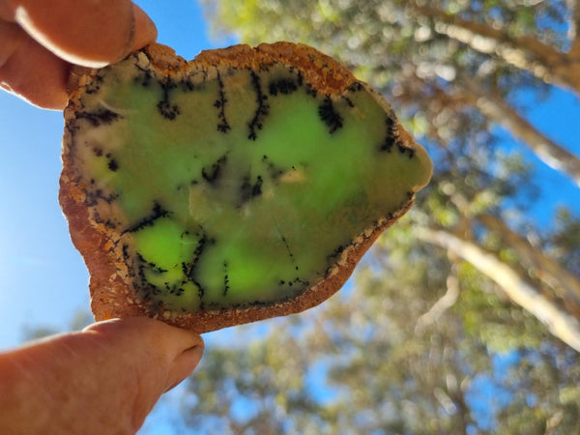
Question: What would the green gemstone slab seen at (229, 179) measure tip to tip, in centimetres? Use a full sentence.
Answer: Tip to tip, the green gemstone slab seen at (229, 179) measures about 8.0 cm.

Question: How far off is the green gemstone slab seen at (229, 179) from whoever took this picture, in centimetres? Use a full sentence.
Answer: From where the picture was taken, the green gemstone slab seen at (229, 179) is about 16.6 cm away.

